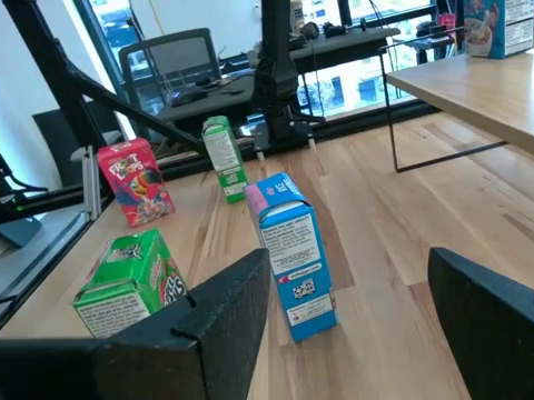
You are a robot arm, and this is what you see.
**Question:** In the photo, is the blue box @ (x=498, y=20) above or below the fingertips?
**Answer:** above

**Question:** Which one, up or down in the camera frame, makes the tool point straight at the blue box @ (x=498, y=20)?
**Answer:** up

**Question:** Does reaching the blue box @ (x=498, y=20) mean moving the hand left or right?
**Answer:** right

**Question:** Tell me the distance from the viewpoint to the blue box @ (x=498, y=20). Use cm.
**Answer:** 39.4cm

